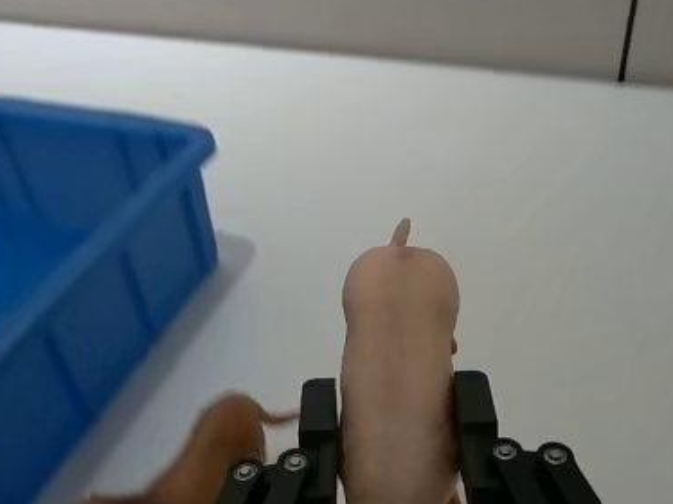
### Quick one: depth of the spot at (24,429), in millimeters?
Approximately 252 mm

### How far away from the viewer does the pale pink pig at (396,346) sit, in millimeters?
Approximately 166 mm

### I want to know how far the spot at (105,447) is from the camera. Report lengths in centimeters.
Approximately 28.4 cm

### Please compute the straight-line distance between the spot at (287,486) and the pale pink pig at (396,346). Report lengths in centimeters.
Approximately 4.1 cm

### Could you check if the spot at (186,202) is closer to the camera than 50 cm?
Yes

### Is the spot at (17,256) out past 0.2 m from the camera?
Yes

